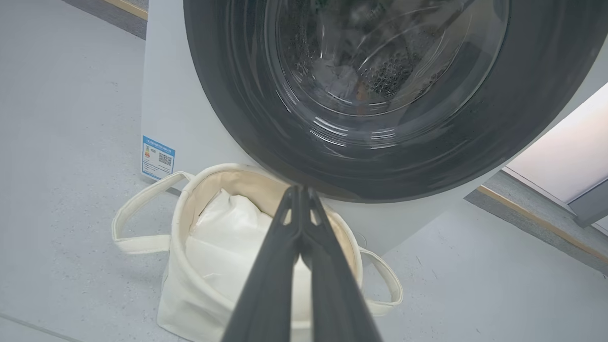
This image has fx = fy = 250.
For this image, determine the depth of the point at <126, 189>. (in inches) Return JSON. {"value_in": 19.0}
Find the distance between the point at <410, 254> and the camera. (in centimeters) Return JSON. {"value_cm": 78.1}
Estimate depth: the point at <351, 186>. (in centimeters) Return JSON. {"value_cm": 40.0}
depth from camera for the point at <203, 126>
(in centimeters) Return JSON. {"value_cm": 40.1}
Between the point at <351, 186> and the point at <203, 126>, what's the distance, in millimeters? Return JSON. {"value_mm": 259}
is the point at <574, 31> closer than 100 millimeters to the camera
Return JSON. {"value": false}
